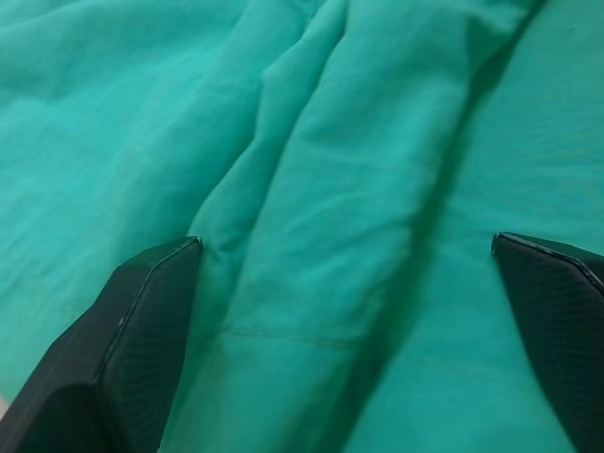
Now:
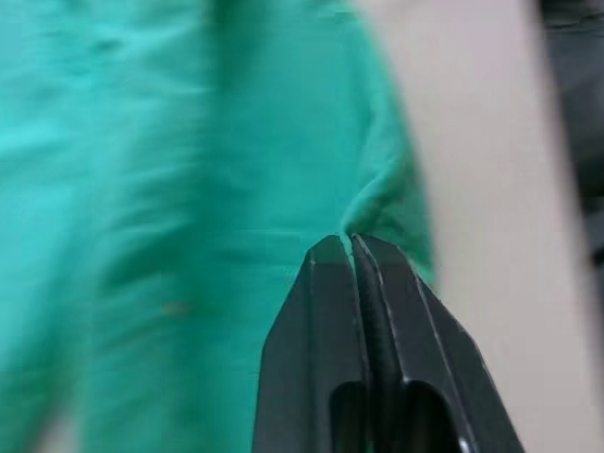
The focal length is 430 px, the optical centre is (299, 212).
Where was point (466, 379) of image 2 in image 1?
on the gripper
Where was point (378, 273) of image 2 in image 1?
on the gripper
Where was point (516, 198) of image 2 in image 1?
out of view
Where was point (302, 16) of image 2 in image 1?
out of view
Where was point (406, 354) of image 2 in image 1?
on the gripper
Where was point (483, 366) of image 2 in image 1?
on the gripper
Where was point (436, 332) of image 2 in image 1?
on the gripper
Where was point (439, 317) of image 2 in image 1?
on the gripper
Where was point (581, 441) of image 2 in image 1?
out of view
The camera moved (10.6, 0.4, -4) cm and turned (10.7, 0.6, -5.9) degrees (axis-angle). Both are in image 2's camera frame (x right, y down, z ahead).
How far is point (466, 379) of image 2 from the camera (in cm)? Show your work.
Match in image 1: it moves with the camera, so can't triangulate
Depth by eye ≈ 5.8 cm
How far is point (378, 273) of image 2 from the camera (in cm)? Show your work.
Match in image 1: it moves with the camera, so can't triangulate
Depth by eye ≈ 7.1 cm
